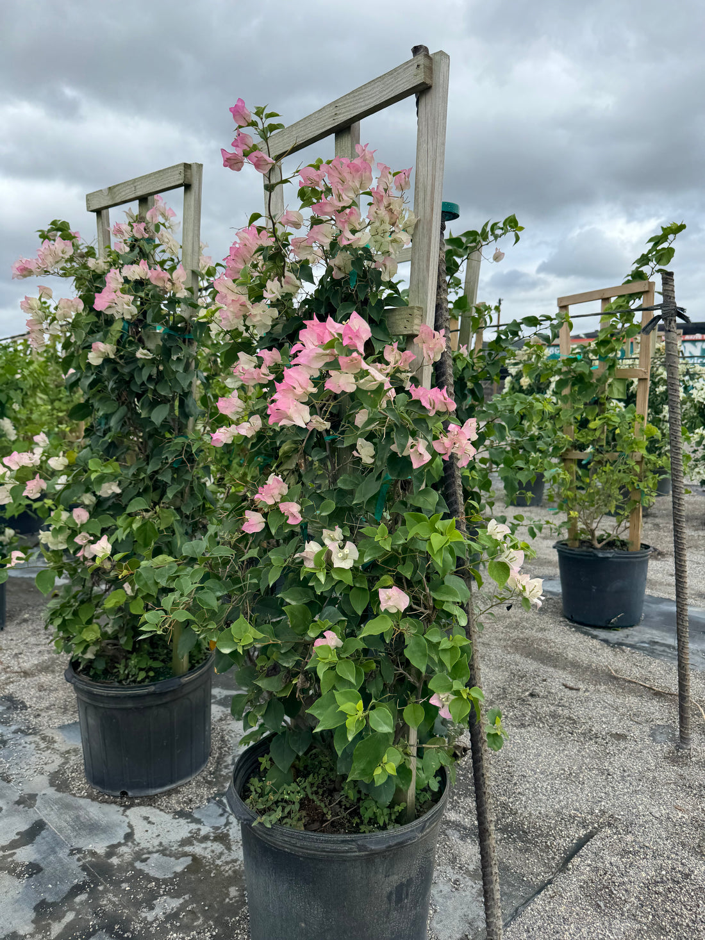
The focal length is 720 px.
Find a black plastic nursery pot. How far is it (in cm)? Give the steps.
Location: (145, 732)
Edges: (82, 748), (209, 712)
Size in pixels = sqrt((209 - 82)^2 + (748 - 712)^2) = 132 px
True size: about 35.5 cm
Depth = focal length * true size / size in pixels = 720 * 35.5 / 132 = 193.6 cm
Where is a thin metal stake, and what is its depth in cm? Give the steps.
Location: (677, 504)
Edges: (669, 271), (688, 748)
Size in pixels = sqrt((688 - 669)^2 + (748 - 271)^2) = 477 px
True size: about 152.0 cm
Depth = focal length * true size / size in pixels = 720 * 152.0 / 477 = 229.4 cm
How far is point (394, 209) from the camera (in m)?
1.27
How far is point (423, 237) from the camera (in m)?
1.31
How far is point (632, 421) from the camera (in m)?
3.12
